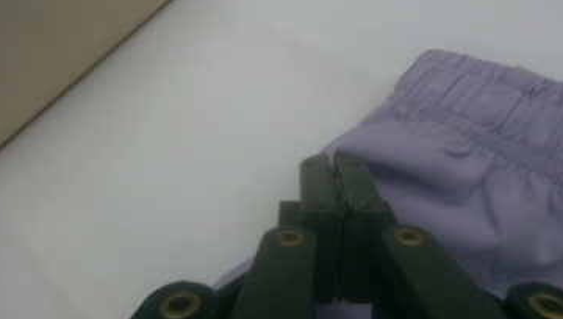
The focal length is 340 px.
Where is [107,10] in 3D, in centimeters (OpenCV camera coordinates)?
(-10.6, -9.1, 21.2)

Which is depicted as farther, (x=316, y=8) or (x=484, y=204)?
(x=316, y=8)

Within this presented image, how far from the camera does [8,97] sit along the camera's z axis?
0.655 feet

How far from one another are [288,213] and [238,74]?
0.436ft

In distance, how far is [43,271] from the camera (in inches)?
6.79

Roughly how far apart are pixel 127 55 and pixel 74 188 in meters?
0.09

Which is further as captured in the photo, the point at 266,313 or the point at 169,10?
the point at 169,10

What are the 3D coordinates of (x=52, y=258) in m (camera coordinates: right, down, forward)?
(-0.113, 0.049, 0.174)

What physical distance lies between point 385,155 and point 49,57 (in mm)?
198

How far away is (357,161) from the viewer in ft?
0.36

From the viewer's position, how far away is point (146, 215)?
0.569 feet

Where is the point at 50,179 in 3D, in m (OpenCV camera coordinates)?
(-0.129, 0.011, 0.197)

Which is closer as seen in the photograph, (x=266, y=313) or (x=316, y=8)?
(x=266, y=313)

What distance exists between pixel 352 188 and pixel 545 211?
0.07 meters

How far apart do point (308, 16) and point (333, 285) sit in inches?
6.82

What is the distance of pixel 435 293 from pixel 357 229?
1.04 inches

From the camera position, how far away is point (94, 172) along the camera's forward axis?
0.19 meters

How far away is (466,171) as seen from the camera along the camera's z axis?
125 millimetres

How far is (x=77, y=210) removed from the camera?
18.4 centimetres

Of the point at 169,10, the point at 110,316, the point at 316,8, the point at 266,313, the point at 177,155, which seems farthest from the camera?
the point at 169,10

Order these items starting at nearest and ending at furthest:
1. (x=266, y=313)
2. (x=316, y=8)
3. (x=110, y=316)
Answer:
(x=266, y=313), (x=110, y=316), (x=316, y=8)

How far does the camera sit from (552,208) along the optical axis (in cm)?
11.0

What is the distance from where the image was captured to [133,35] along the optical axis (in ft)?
0.77
